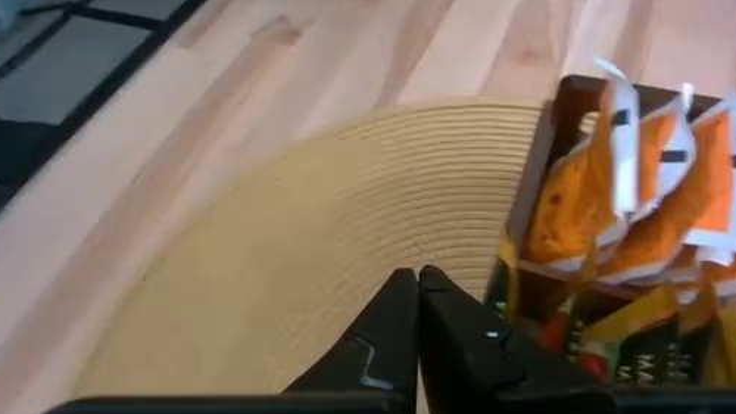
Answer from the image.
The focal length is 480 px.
| the spot at (283, 179) camera depth | 26.6 centimeters |
| the spot at (401, 159) camera depth | 26.3 centimeters |
| the spot at (147, 90) camera depth | 32.9 centimeters |
